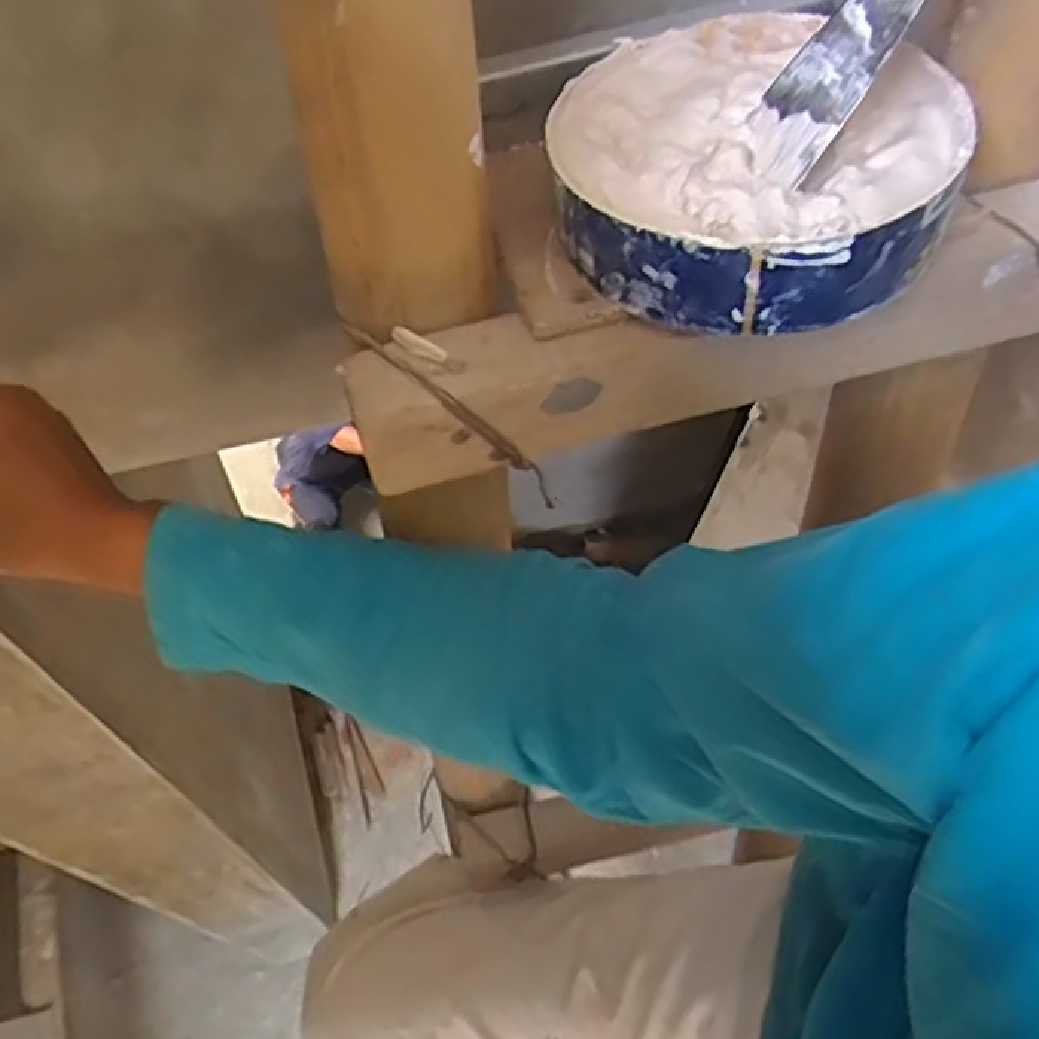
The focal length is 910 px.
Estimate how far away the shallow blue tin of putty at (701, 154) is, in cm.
33.3
